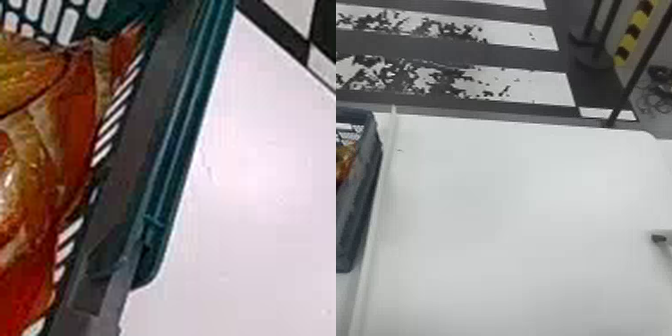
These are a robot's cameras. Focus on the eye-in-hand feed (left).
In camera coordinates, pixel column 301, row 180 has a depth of 452mm.
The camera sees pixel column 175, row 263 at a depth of 351mm.
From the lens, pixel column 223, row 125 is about 408mm away.
